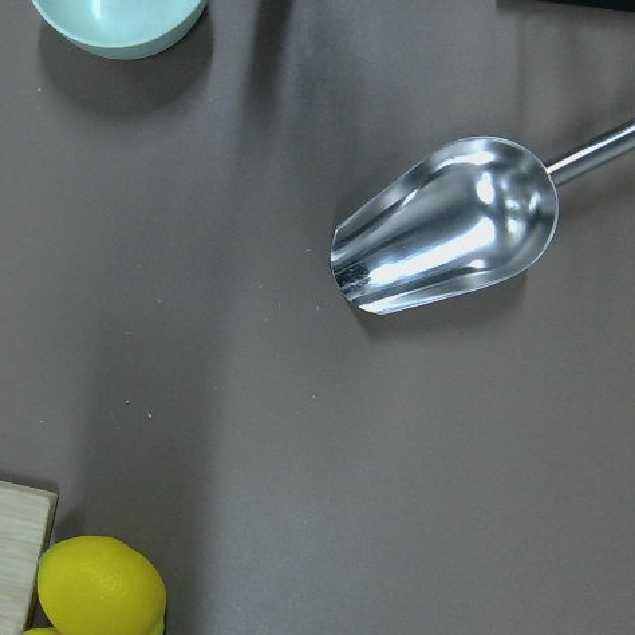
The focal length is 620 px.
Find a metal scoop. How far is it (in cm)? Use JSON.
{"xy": [465, 221], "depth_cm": 41.8}
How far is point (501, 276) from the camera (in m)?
0.402
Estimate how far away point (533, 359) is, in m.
0.430
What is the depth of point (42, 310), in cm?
45.5
